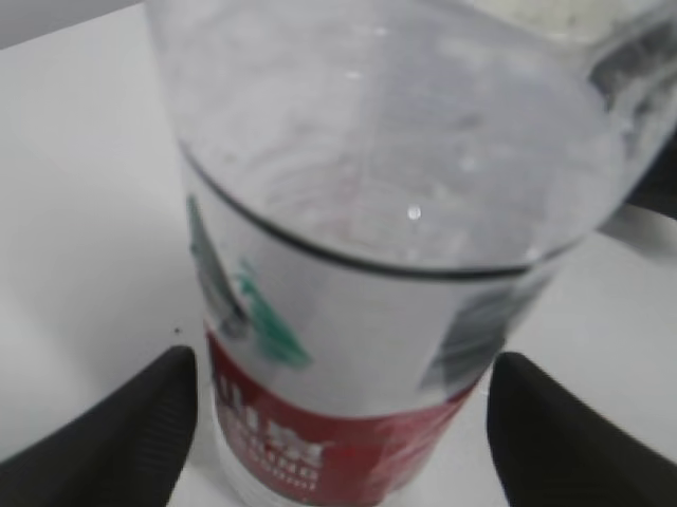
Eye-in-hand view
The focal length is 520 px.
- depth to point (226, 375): 9.4 centimetres.
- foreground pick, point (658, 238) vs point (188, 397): Point (188, 397).
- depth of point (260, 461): 11.0 centimetres.
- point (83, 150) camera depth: 25.0 centimetres.
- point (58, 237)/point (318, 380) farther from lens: Point (58, 237).
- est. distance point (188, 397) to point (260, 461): 2.0 centimetres.
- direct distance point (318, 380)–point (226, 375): 2.3 centimetres.
